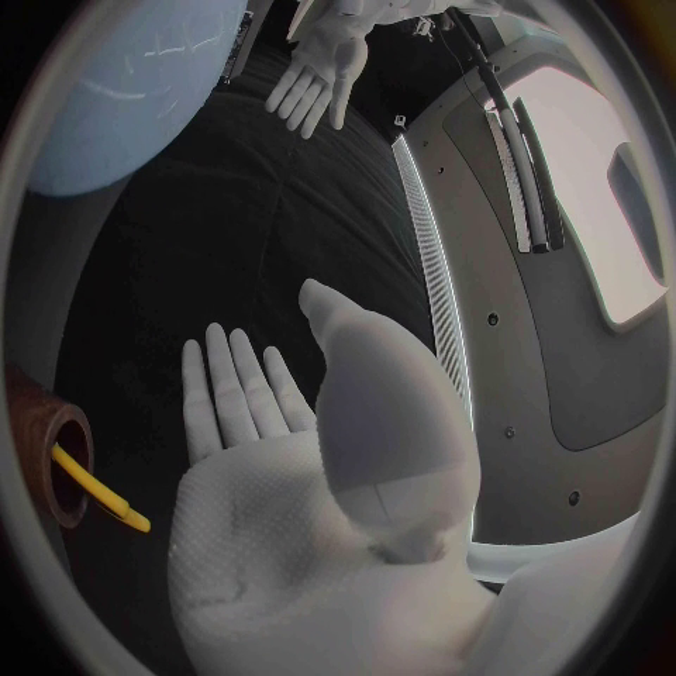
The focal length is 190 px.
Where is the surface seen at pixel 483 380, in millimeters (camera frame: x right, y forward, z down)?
(1048, 1067, 246)

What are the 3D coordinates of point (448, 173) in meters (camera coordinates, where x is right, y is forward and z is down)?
(1.176, 1.455, -1.332)

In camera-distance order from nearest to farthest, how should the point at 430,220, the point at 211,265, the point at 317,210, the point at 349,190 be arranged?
the point at 211,265 < the point at 317,210 < the point at 349,190 < the point at 430,220

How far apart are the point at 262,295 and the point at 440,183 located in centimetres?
200.2

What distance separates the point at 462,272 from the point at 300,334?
4.577 ft

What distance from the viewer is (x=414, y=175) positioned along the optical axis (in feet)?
5.976

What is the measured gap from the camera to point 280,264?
2.221 feet

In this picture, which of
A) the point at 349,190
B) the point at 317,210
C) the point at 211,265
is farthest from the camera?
the point at 349,190

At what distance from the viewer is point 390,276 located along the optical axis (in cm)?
121.8

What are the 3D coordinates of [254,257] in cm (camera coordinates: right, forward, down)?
(-27.6, 61.0, -22.4)

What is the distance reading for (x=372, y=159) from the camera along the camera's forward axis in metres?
1.559

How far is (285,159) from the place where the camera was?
804 millimetres

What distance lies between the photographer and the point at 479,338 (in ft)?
3.735

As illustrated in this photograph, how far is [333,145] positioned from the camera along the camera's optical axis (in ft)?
3.768

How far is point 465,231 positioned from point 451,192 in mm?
419

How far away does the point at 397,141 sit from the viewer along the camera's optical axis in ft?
6.968

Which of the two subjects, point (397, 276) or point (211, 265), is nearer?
point (211, 265)

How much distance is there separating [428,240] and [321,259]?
1348 mm

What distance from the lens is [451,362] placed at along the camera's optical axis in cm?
130.2

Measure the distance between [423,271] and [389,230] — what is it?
538mm

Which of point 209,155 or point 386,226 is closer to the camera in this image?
point 209,155

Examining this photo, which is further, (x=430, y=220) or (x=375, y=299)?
(x=430, y=220)

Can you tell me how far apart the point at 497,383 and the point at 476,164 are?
5.126 ft
